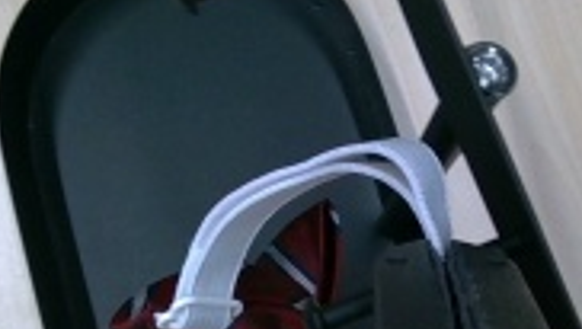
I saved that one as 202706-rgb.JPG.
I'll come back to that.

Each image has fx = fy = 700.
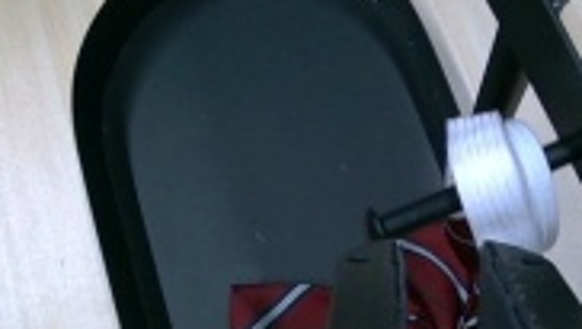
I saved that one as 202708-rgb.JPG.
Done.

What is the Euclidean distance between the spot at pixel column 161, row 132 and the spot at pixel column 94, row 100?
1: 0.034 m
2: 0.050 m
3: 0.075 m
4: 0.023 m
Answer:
1: 0.034 m
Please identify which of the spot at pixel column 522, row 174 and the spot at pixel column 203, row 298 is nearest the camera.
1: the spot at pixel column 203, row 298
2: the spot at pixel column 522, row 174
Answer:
2: the spot at pixel column 522, row 174
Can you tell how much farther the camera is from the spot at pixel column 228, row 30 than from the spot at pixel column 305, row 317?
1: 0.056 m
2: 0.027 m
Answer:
1: 0.056 m
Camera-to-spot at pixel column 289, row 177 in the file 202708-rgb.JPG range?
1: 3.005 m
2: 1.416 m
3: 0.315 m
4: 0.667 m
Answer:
3: 0.315 m
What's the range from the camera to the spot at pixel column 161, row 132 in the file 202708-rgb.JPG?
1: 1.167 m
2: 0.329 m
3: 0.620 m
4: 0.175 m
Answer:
2: 0.329 m
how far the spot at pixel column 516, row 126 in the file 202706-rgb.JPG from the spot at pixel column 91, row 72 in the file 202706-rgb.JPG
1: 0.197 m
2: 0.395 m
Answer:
1: 0.197 m
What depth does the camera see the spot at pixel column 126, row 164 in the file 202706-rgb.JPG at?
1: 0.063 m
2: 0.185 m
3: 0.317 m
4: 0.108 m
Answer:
3: 0.317 m
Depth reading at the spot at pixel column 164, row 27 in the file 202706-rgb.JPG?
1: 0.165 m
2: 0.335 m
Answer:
2: 0.335 m
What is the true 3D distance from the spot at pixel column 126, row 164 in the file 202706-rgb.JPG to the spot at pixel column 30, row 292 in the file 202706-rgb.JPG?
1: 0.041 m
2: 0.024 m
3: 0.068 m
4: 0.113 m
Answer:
3: 0.068 m
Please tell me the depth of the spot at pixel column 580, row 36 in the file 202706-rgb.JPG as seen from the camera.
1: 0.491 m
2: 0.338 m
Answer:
2: 0.338 m
